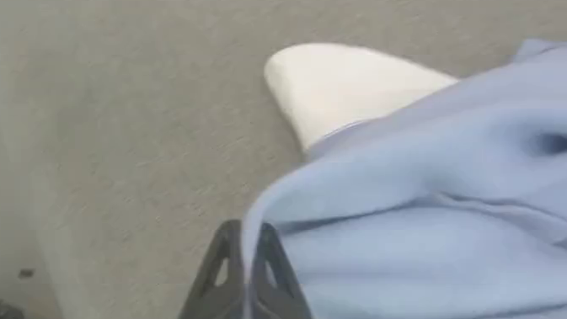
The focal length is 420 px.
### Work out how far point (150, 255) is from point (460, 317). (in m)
~0.152 metres

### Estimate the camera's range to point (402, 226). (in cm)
~17.9 centimetres

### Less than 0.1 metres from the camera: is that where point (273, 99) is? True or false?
False

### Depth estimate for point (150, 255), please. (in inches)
~8.6 inches

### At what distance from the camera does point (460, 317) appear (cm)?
~17.3 centimetres

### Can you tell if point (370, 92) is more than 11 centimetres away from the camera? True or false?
True

